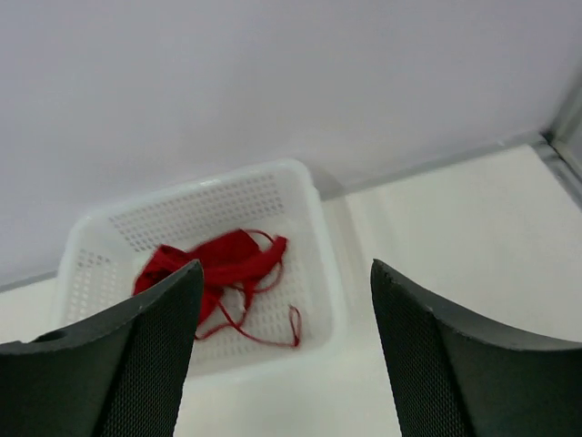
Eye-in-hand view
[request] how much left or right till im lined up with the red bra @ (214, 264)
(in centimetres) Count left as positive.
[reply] +10.0
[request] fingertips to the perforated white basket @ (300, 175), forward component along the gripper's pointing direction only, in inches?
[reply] 10.6
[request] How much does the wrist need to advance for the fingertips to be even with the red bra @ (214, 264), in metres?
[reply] 0.191
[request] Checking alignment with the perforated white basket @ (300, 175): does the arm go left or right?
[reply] right
